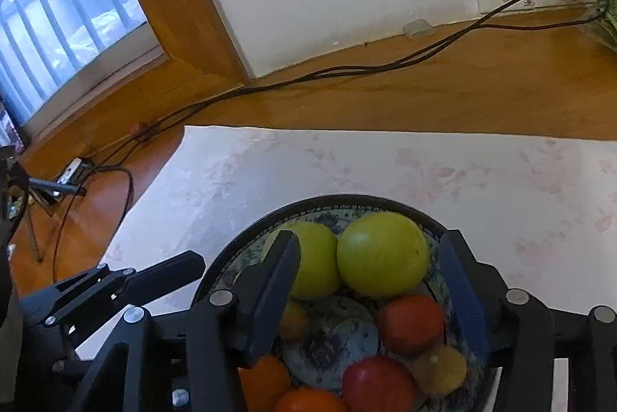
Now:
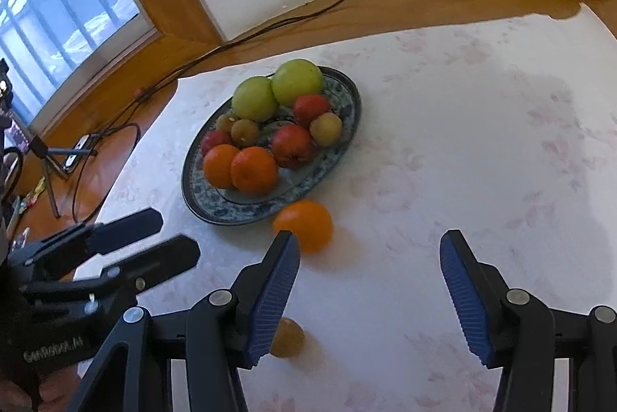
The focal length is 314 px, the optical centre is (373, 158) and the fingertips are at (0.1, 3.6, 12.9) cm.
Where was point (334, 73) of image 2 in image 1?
[427, 221]
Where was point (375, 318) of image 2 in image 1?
out of view
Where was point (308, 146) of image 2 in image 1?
[409, 406]
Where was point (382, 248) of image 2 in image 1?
out of view
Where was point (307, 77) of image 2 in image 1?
[408, 262]
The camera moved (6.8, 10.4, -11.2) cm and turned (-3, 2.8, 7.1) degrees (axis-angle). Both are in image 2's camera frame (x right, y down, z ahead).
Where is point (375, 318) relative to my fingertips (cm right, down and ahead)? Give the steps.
Match in image 1: out of view, so can't triangulate
Estimated depth ≈ 15.5 cm
Right of the camera ≈ 0.1 cm
Down from the camera ≈ 8.7 cm
From the fingertips = (right, down, depth) − fingertips = (0.1, 8.7, 15.5) − (0.1, 3.6, 12.9) = (0.0, 5.1, 2.6) cm
Between the fingers? no
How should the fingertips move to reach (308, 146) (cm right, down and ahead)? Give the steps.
Match in image 1: (409, 406)
Lens distortion: too large to triangulate
Estimated depth ≈ 21.9 cm
Right of the camera = (x − centre x) × depth ÷ focal length = (308 − 373) × 21.9 ÷ 314 = -4.5 cm
Down from the camera = (y − centre y) × depth ÷ focal length = (146 − 158) × 21.9 ÷ 314 = -0.8 cm
From the fingertips = (right, down, depth) − fingertips = (-4.5, -0.8, 21.9) − (0.1, 3.6, 12.9) = (-4.6, -4.4, 9.0) cm
Between the fingers? no
